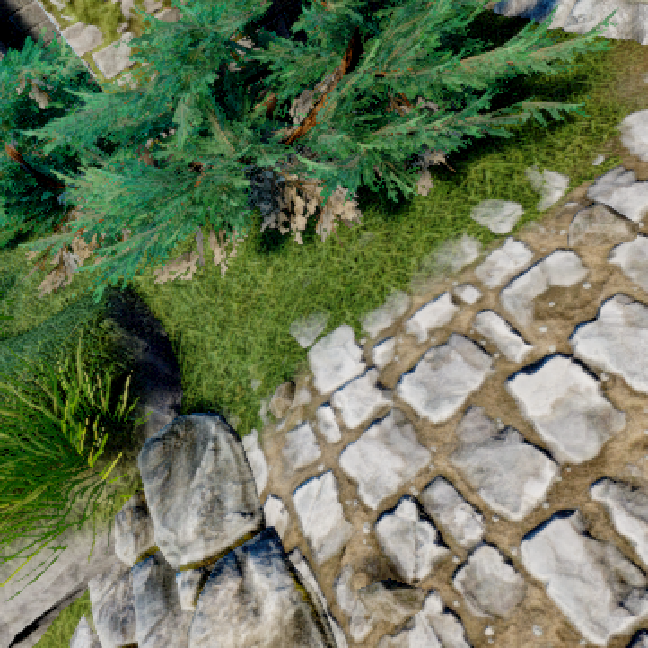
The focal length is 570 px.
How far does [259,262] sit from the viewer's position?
3491 millimetres

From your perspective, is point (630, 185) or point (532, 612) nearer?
point (532, 612)

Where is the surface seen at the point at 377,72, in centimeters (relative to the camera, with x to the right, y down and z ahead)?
(23, -109, 239)

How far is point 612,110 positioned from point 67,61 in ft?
14.1

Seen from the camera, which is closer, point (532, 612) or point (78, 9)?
point (532, 612)

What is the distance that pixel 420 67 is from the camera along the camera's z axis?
2.26m

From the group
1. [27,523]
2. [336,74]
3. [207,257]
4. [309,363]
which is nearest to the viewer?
[336,74]

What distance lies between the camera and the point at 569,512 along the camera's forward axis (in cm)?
195

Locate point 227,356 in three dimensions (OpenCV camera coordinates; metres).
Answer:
(-0.55, 0.17, 3.31)

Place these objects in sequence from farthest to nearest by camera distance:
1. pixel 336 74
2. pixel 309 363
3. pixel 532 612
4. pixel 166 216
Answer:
pixel 309 363, pixel 336 74, pixel 166 216, pixel 532 612

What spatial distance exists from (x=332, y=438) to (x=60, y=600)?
191 centimetres

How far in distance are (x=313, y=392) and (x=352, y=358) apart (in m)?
0.25

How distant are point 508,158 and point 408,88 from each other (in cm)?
92

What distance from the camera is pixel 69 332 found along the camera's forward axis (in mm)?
3514

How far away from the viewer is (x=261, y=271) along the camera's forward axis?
3.46 meters

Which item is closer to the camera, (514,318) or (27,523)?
(514,318)

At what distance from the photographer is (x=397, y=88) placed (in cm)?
222

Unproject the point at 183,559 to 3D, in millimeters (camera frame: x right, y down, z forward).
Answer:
(-616, 1029, 2638)

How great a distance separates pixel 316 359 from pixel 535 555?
133 cm

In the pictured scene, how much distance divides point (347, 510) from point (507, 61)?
1848mm

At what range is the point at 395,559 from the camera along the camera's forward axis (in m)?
2.13

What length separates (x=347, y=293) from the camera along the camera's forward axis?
3.00m

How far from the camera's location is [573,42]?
193 centimetres
